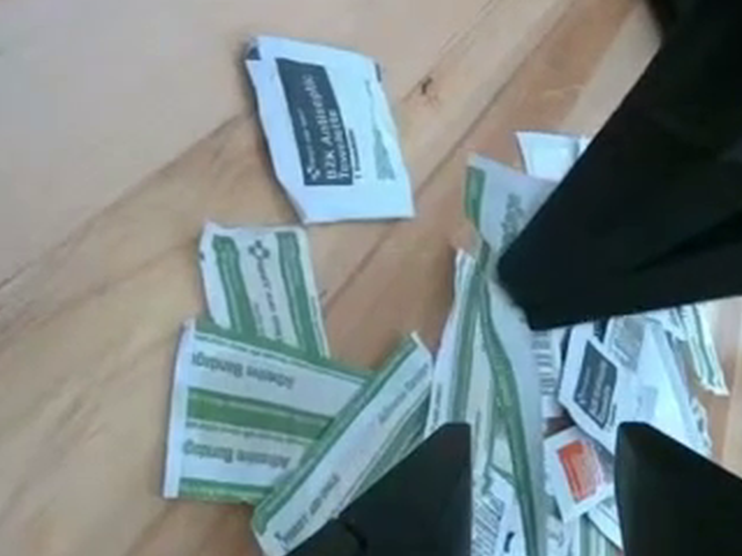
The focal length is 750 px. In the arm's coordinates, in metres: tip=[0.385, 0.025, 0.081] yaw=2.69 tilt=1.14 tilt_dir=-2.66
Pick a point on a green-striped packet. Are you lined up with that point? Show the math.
Green-striped packet: pixel (256, 258)
Where the gripper would land, going straight down: (192, 541)
Offset right in the image ≈ 0.002 m
Offset up in the image ≈ 0.070 m
Image right, in the arm's axes = (cos(yaw), sin(yaw)) = (cos(2.69), sin(2.69)) = (-0.900, 0.436)
Image up, in the arm's axes = (-sin(yaw), cos(yaw)) = (-0.436, -0.900)
Move = offset right × image right + offset up × image up = 0.002 × (-0.900, 0.436) + 0.070 × (-0.436, -0.900) = (-0.032, -0.062) m
Target = tip + move = (0.385, 0.025) + (-0.032, -0.062) = (0.353, -0.037) m
Length of the move = √((-0.032)² + (-0.062)²) = 0.070 m
Lined up (within 0.02 m)? 0.070 ≥ 0.02, so no
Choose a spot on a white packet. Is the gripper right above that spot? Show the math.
White packet: pixel (328, 123)
Where the gripper would land, going straight down: (192, 541)
Offset right in the image ≈ 0.014 m
Offset up in the image ≈ 0.121 m
Image right, in the arm's axes = (cos(yaw), sin(yaw)) = (cos(2.69), sin(2.69)) = (-0.900, 0.436)
Image up, in the arm's axes = (-sin(yaw), cos(yaw)) = (-0.436, -0.900)
Move = offset right × image right + offset up × image up = 0.014 × (-0.900, 0.436) + 0.121 × (-0.436, -0.900) = (-0.065, -0.103) m
Target = tip + move = (0.385, 0.025) + (-0.065, -0.103) = (0.320, -0.078) m
Length of the move = √((-0.065)² + (-0.103)²) = 0.122 m
Lined up (within 0.02 m)? 0.122 ≥ 0.02, so no
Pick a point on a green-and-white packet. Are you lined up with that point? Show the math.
Green-and-white packet: pixel (260, 394)
Where the gripper would land, going straight down: (192, 541)
Offset right in the image ≈ 0.009 m
Offset up in the image ≈ 0.036 m
Image right, in the arm's axes = (cos(yaw), sin(yaw)) = (cos(2.69), sin(2.69)) = (-0.900, 0.436)
Image up, in the arm's axes = (-sin(yaw), cos(yaw)) = (-0.436, -0.900)
Move = offset right × image right + offset up × image up = 0.009 × (-0.900, 0.436) + 0.036 × (-0.436, -0.900) = (-0.024, -0.028) m
Target = tip + move = (0.385, 0.025) + (-0.024, -0.028) = (0.361, -0.003) m
Length of the move = √((-0.024)² + (-0.028)²) = 0.037 m
Lined up (within 0.02 m)? 0.037 ≥ 0.02, so no
